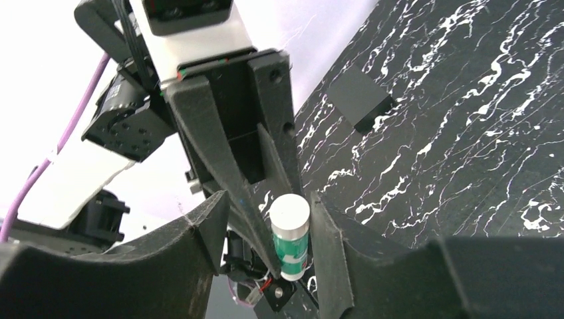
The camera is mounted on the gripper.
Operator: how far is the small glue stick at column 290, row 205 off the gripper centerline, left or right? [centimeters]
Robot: That's 1.2 cm to the right.
